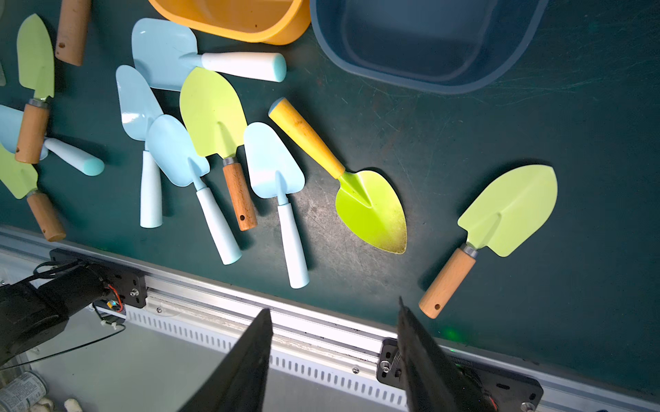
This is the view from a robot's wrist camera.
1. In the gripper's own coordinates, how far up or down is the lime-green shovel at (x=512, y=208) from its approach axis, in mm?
down by 36 millimeters
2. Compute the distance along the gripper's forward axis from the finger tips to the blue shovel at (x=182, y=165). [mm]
about 233 millimeters
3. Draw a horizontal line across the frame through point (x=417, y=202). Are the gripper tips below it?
yes
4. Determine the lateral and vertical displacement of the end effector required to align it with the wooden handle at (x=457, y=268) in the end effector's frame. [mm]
right by 138 millimeters, down by 99 millimeters
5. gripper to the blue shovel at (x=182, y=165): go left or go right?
left
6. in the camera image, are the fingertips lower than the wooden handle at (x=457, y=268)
yes
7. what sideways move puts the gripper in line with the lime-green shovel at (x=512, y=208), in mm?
right by 190 millimeters
